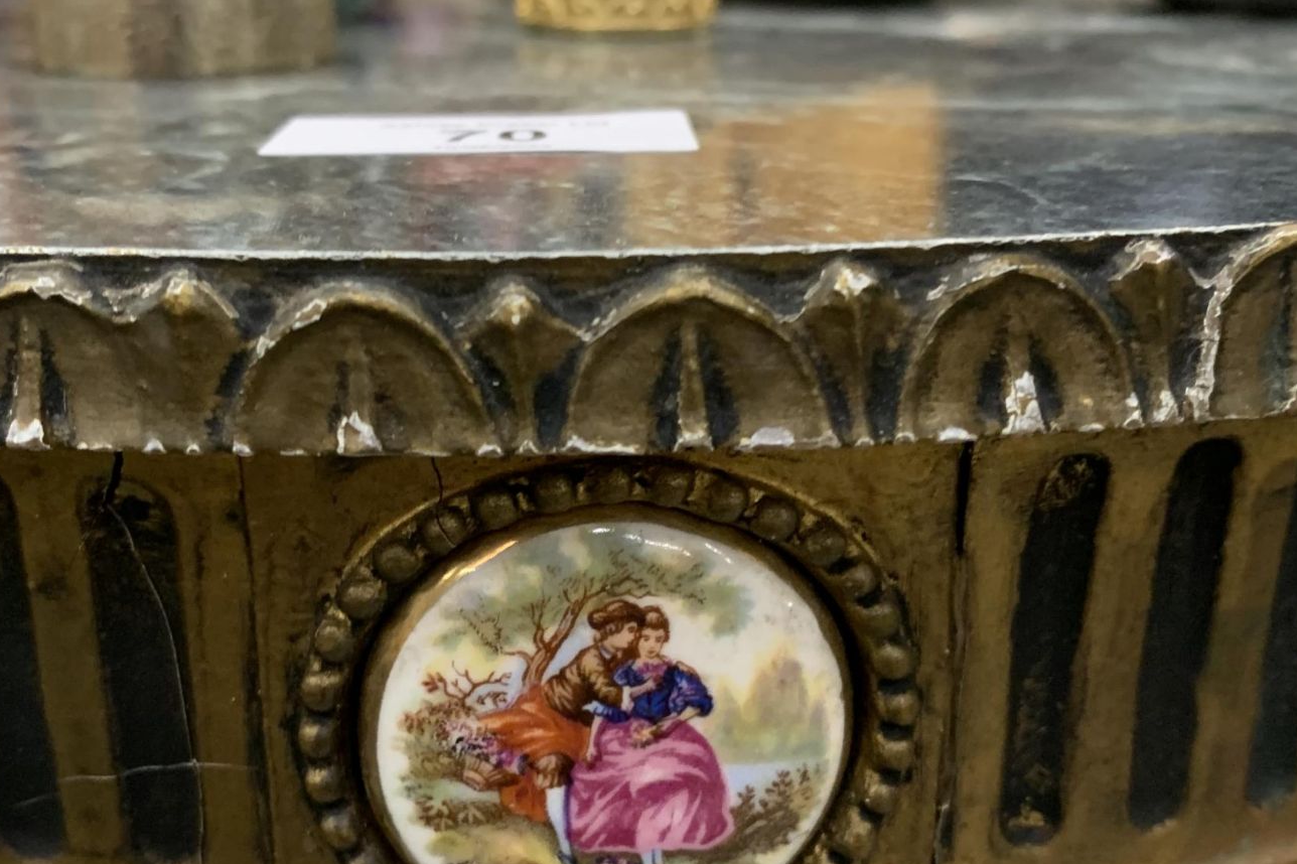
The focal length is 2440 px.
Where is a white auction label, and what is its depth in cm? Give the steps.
Pixel: (487, 135)
Edges: (259, 150), (692, 135)
Apparent size = √((692 - 259)² + (150 - 135)²) = 433 px
Physical size ≈ 8.2 cm
Depth = focal length · physical size / apparent size = 2440 · 8.2 / 433 = 46.2 cm
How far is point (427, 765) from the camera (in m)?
0.41
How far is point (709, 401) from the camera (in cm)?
38.1
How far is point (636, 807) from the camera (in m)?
0.41
